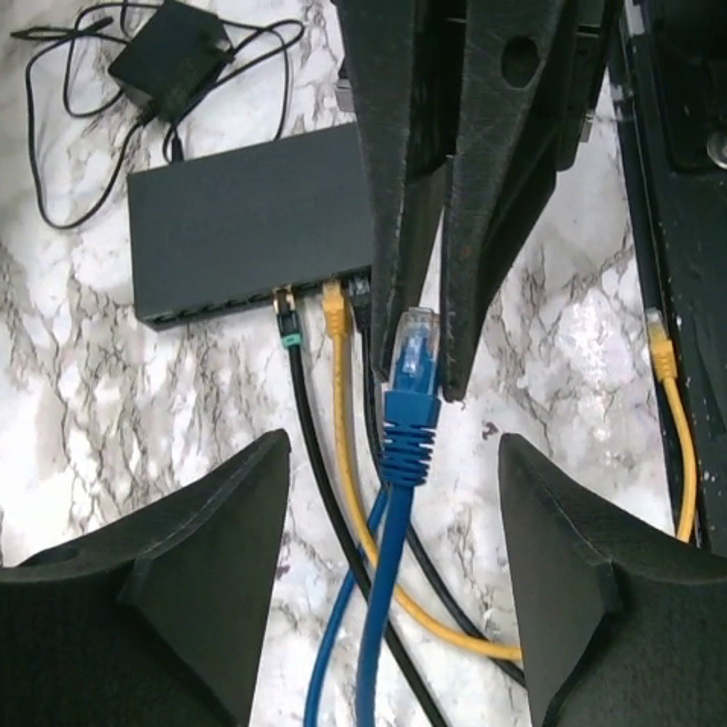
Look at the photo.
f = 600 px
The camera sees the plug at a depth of 0.15 meters.
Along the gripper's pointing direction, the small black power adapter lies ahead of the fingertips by 0.32 meters.
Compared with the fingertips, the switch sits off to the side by 0.10 meters left.
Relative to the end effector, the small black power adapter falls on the left.
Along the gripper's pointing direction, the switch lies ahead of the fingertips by 0.21 meters.
